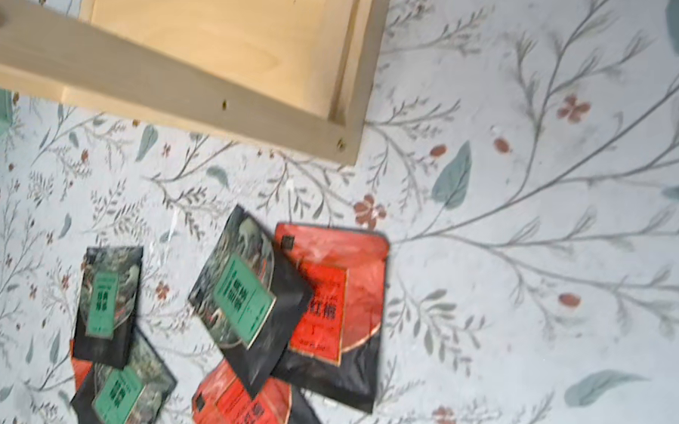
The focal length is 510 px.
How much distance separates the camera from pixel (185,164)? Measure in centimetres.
37.8 cm from the camera.
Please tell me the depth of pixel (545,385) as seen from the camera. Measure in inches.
Roughly 9.7 in from the viewpoint.
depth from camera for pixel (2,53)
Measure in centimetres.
Pixel (2,53) sits about 12.4 cm away.
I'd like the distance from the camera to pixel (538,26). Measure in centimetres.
Maybe 25.8 cm.
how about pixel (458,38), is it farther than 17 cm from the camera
yep
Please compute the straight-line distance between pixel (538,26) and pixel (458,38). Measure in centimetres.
I get 3.9 cm.
